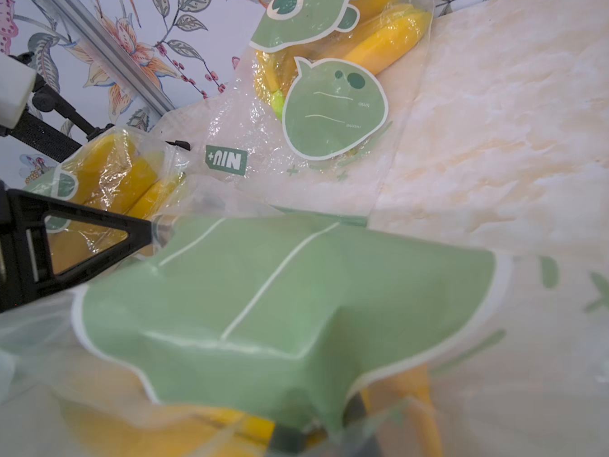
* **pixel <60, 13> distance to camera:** 24.8 in
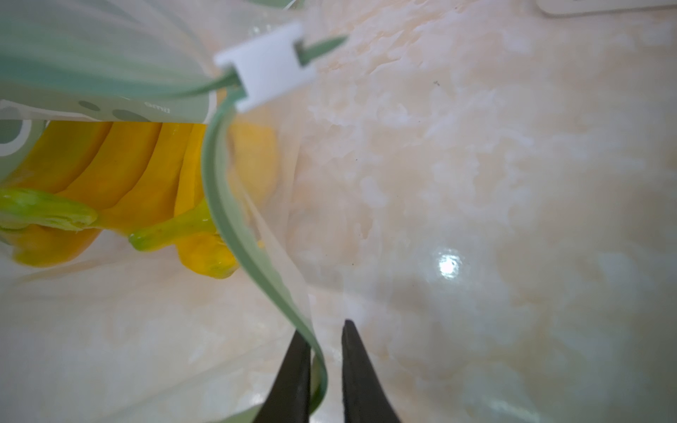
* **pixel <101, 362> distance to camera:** 8.4 in
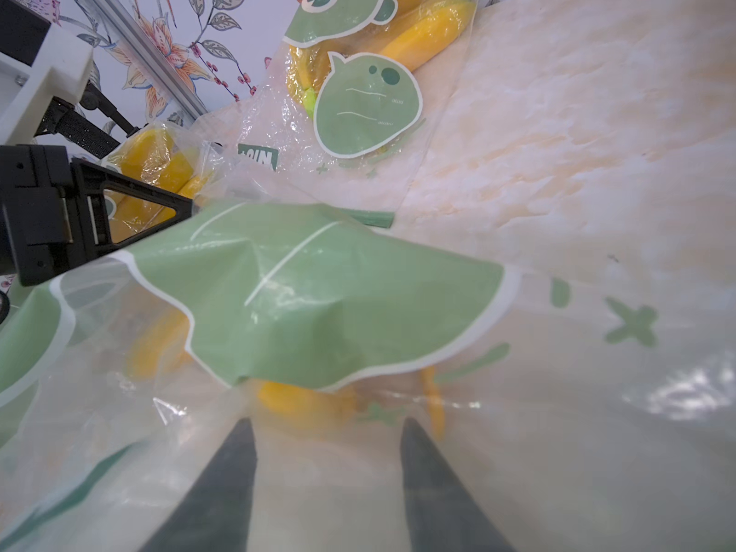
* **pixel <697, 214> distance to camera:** 6.3 in
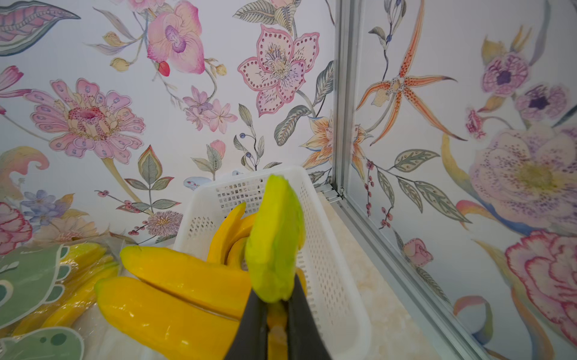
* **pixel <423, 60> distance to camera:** 11.3 in
